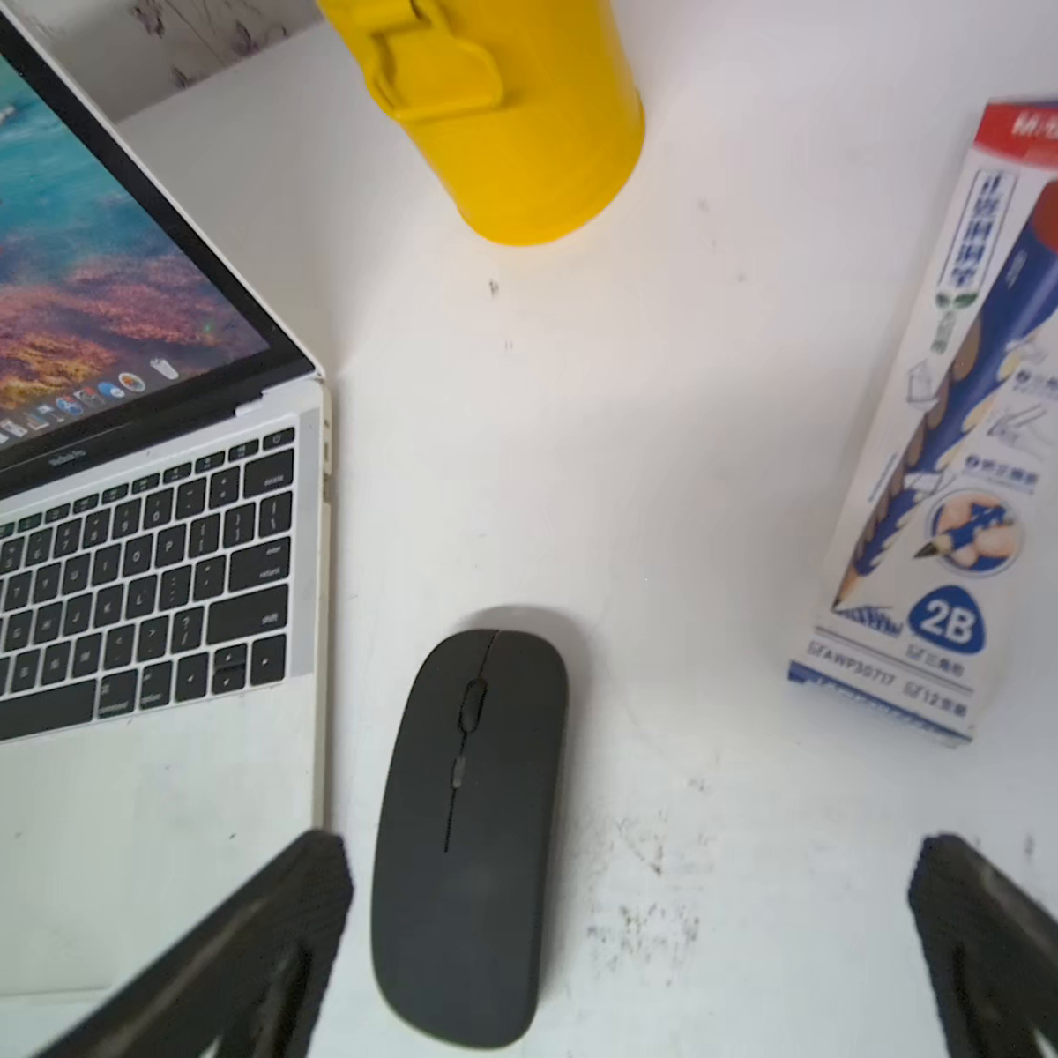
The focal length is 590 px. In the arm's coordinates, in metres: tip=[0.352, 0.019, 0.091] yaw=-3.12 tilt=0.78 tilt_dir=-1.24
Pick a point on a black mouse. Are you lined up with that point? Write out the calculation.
Black mouse: at (473, 769)
Spot straight below the gripper: (707, 790)
Gap right in the picture ~ -0.065 m
Gap up in the picture ~ 0.005 m
Picture right, in the arm's axes = (cos(yaw), sin(yaw)) = (cos(-3.12), sin(-3.12)) = (-1.000, -0.022)
Picture up, in the arm's axes = (-sin(yaw), cos(yaw)) = (0.022, -1.000)
Move = gap right * picture right + gap up * picture up = -0.065 * (-1.000, -0.022) + 0.005 * (0.022, -1.000) = (0.065, -0.004) m
New position = tip + move = (0.352, 0.019) + (0.065, -0.004) = (0.417, 0.015) m
Distance to move = sqrt(0.065**2 + (-0.004)**2) = 0.065 m
Lined up (within 0.02 m)? 0.065 >= 0.02, so no
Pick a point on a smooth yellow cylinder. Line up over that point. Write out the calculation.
Smooth yellow cylinder: at (502, 82)
Spot straight below the gripper: (707, 790)
Gap right in the picture ~ -0.047 m
Gap up in the picture ~ 0.196 m
Picture right, in the arm's axes = (cos(yaw), sin(yaw)) = (cos(-3.12), sin(-3.12)) = (-1.000, -0.022)
Picture up, in the arm's axes = (-sin(yaw), cos(yaw)) = (0.022, -1.000)
Move = gap right * picture right + gap up * picture up = -0.047 * (-1.000, -0.022) + 0.196 * (0.022, -1.000) = (0.051, -0.195) m
New position = tip + move = (0.352, 0.019) + (0.051, -0.195) = (0.403, -0.176) m
Distance to move = sqrt(0.051**2 + (-0.195)**2) = 0.202 m
Already lined up (within 0.02 m)? 0.202 >= 0.02, so no
